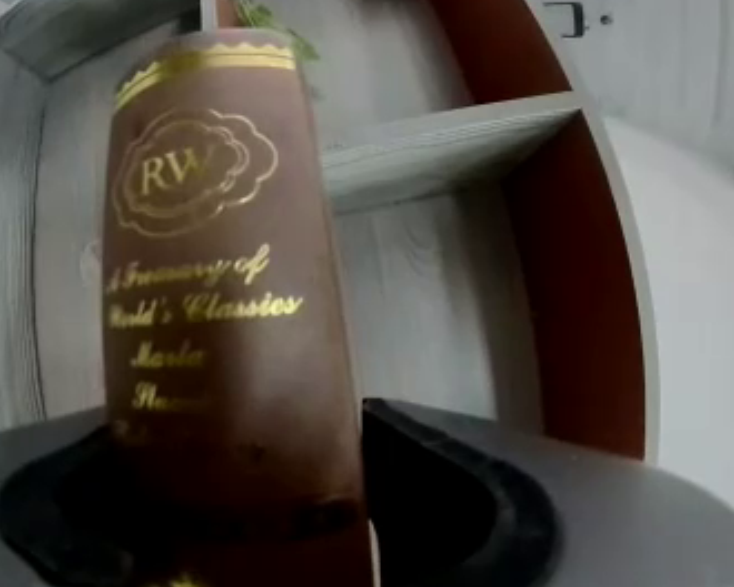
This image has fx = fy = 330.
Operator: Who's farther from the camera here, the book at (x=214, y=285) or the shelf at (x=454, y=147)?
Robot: The shelf.
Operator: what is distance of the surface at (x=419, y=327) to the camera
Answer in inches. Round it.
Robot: About 12 in.
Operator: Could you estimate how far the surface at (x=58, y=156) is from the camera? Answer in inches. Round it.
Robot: About 11 in.
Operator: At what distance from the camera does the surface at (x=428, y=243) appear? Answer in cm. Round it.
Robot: About 30 cm.
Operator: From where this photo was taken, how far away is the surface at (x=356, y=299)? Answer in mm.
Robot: About 296 mm.
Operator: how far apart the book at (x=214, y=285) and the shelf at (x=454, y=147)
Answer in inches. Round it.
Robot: About 7 in.
